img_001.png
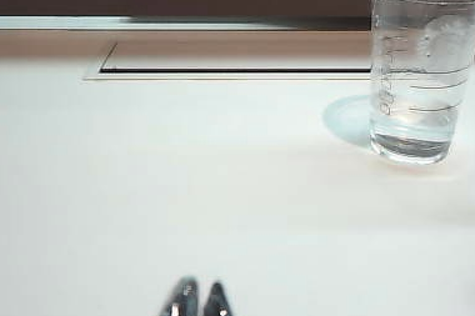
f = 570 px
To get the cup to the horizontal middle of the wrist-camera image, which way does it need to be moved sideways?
Left.
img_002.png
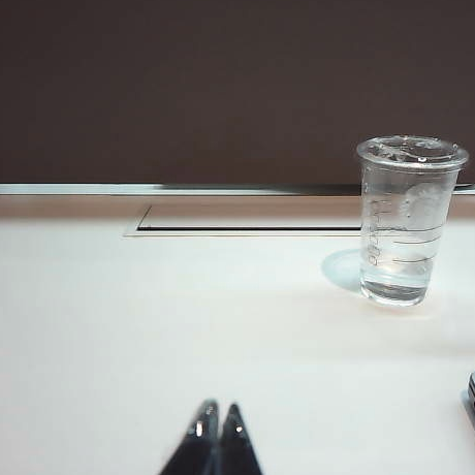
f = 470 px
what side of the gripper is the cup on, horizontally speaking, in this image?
Right.
